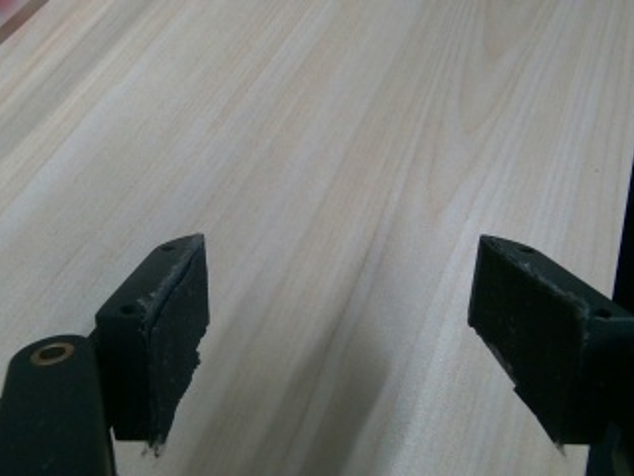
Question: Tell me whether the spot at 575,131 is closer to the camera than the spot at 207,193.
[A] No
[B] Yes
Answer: A

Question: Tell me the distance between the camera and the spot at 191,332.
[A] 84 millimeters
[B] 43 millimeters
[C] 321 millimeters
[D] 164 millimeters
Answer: A

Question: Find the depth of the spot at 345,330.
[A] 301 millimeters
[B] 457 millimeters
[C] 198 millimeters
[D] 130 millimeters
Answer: D

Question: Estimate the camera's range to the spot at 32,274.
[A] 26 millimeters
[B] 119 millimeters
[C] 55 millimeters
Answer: B

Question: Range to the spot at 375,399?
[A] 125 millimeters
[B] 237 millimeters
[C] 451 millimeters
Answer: A

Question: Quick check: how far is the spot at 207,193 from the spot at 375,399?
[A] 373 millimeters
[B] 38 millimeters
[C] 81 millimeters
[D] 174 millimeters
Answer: C

